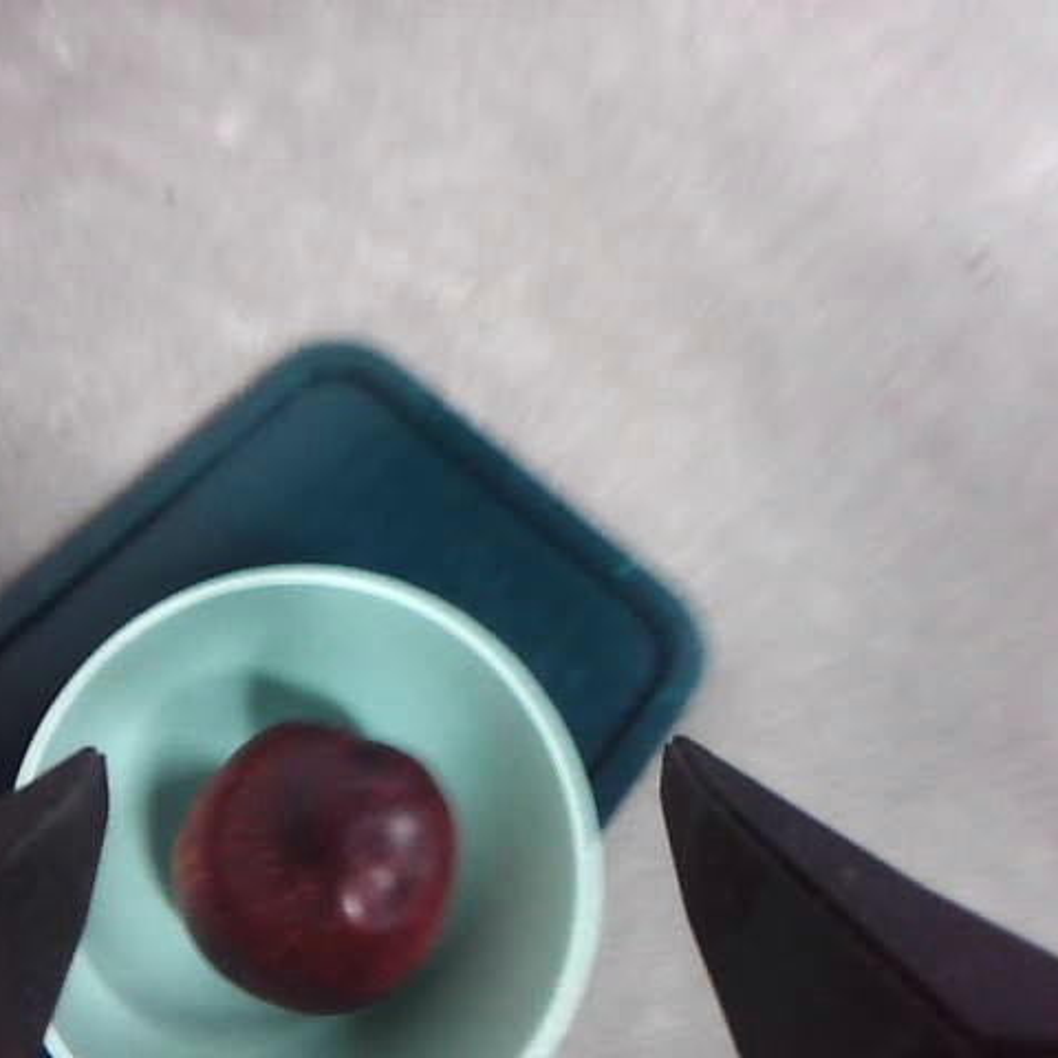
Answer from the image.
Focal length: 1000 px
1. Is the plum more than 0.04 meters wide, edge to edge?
Yes
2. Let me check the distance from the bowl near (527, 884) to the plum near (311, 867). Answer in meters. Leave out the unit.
0.055
